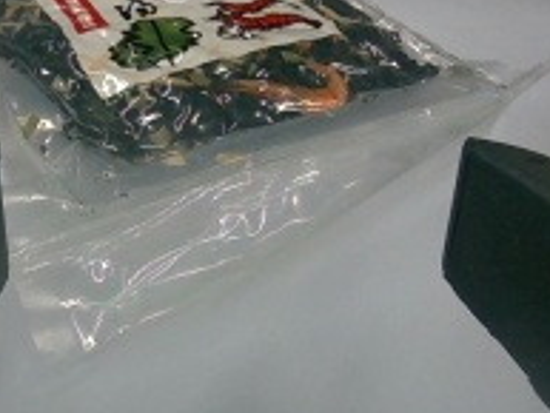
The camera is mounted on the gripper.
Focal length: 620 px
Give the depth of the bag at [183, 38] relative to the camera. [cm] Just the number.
22.1

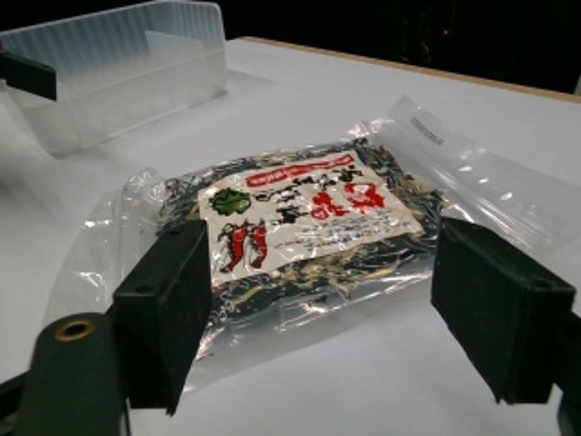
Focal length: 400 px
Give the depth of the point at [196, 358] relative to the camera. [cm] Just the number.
17.8

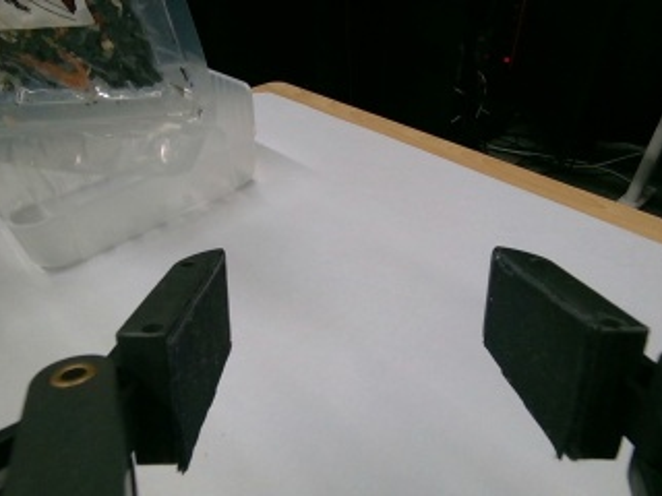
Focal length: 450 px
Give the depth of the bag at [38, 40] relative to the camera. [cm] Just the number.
23.0

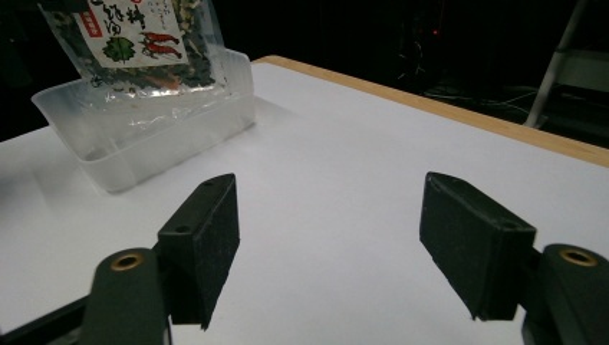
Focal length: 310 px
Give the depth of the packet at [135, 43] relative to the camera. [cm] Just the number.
33.6

